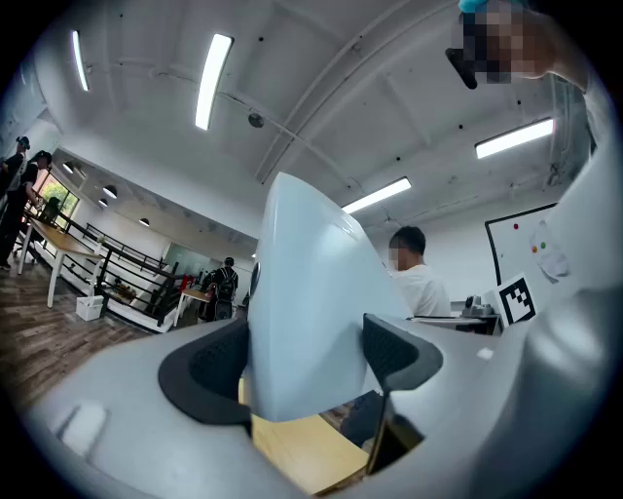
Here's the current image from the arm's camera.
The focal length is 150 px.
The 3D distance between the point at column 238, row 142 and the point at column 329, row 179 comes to 203 centimeters.
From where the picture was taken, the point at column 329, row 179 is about 295 centimeters away.
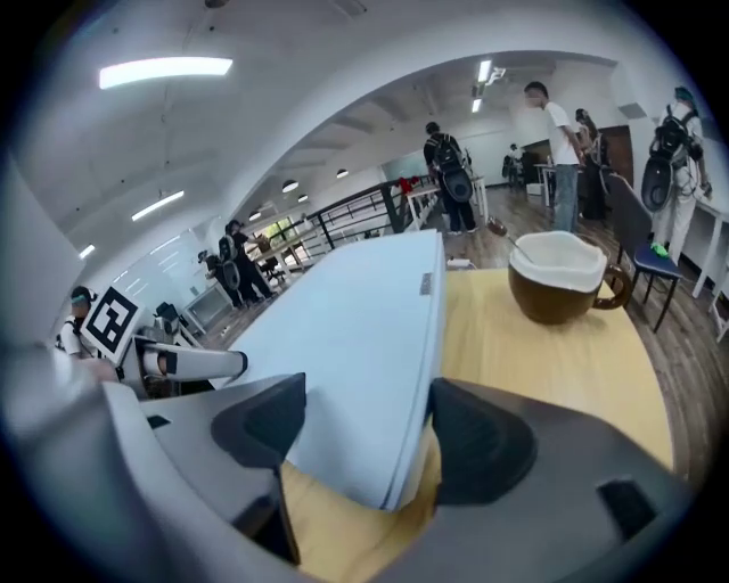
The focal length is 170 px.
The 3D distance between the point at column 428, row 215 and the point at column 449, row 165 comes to 236 centimeters.
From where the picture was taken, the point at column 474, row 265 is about 155 centimeters away.
